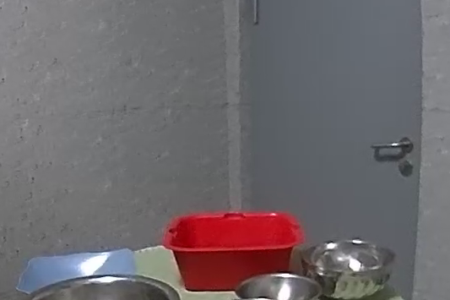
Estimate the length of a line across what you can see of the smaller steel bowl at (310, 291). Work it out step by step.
True size ≈ 10.4 cm
Edge pixels: (247, 279), (317, 299)
Size in the image = sqrt((317 - 247)^2 + (299 - 279)^2) = 73 px
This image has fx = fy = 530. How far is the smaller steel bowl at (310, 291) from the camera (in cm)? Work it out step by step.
Distance = focal length * true size / size in the image = 530 * 10.4 / 73 = 75.5 cm
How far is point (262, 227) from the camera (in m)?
0.97
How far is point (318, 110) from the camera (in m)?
1.97
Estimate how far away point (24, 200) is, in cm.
167.7
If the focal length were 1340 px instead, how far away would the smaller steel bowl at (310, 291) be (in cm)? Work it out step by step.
Distance = focal length * true size / size in the image = 1340 * 10.4 / 73 = 190.9 cm
